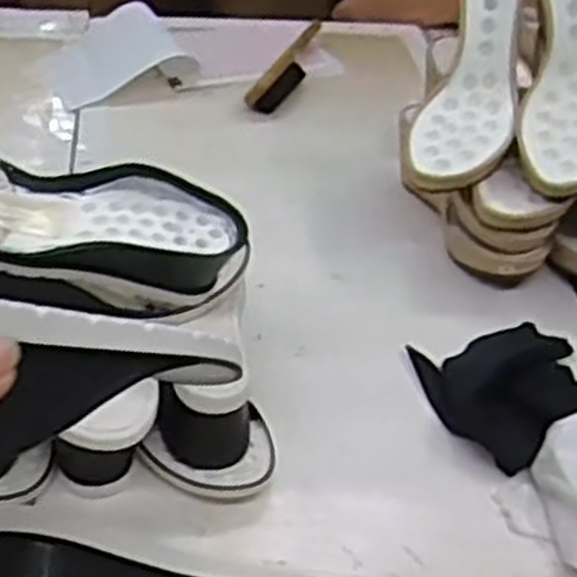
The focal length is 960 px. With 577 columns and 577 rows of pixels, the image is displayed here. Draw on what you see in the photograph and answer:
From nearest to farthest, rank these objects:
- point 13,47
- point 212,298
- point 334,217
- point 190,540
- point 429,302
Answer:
point 190,540 < point 212,298 < point 429,302 < point 334,217 < point 13,47

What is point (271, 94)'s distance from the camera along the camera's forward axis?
1.074 meters

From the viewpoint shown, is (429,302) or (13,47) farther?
(13,47)

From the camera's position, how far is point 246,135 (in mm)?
1032

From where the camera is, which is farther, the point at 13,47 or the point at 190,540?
the point at 13,47

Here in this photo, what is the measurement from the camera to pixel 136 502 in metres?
0.582

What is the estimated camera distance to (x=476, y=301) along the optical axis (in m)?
0.814

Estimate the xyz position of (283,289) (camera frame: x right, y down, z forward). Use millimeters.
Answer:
(-5, 2, 799)

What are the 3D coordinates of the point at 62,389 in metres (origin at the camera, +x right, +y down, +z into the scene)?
(-0.081, 0.036, 0.338)

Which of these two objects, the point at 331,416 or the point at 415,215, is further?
the point at 415,215

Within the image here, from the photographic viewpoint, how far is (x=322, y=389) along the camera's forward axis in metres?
0.686

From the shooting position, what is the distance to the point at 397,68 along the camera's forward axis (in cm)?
117.6

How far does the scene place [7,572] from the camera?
1.207 ft

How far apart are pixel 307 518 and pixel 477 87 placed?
1.392 feet

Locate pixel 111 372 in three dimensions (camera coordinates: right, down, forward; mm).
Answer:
(-64, 31, 344)

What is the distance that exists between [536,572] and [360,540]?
106mm

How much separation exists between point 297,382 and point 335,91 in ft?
1.695

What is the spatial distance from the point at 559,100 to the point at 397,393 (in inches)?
11.44

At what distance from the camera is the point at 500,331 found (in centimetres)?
77.5

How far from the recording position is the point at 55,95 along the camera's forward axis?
3.494ft

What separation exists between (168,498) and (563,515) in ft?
0.805

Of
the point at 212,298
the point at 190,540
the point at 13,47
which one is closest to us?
the point at 190,540

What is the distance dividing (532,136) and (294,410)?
11.90 inches
